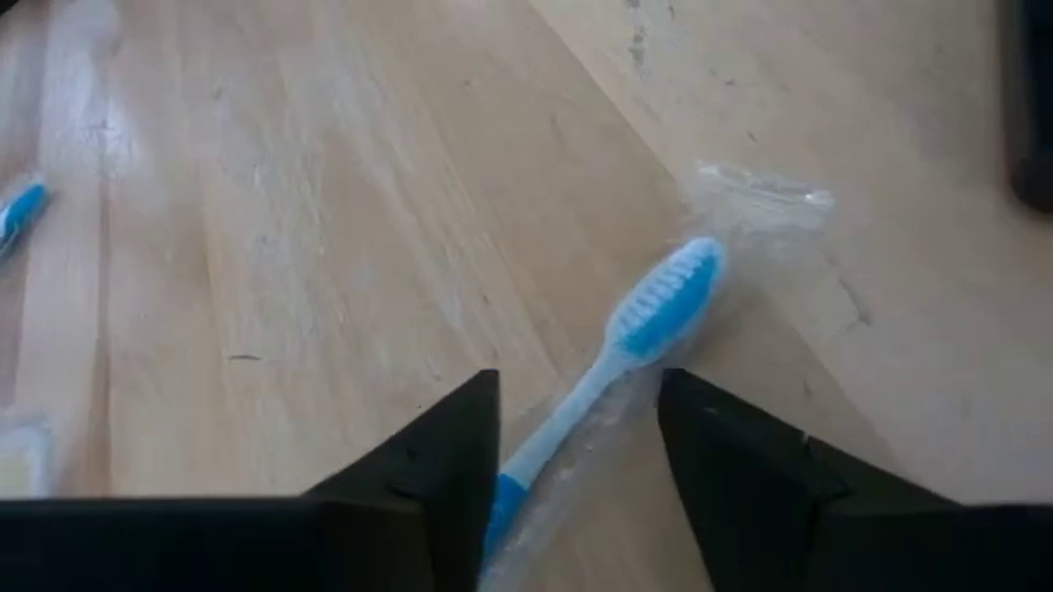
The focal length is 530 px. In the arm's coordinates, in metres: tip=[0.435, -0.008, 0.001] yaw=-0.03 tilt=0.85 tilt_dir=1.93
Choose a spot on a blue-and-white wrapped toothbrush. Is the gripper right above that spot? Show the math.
Blue-and-white wrapped toothbrush: at (634, 336)
Spot straight below the gripper: (580, 388)
Error right in the image ≈ 0.013 m
Error up in the image ≈ 0.006 m
Image right, in the arm's axes = (cos(yaw), sin(yaw)) = (cos(-0.03), sin(-0.03)) = (1.000, -0.030)
Image up, in the arm's axes = (-sin(yaw), cos(yaw)) = (0.030, 1.000)
Move = error right × image right + error up × image up = 0.013 × (1.000, -0.030) + 0.006 × (0.030, 1.000) = (0.013, 0.006) m
Goal = tip + move = (0.435, -0.008) + (0.013, 0.006) = (0.448, -0.002) m
Length of the move = √(0.013² + 0.006²) = 0.014 m
Lined up (within 0.02 m)? 0.014 < 0.02, so yes
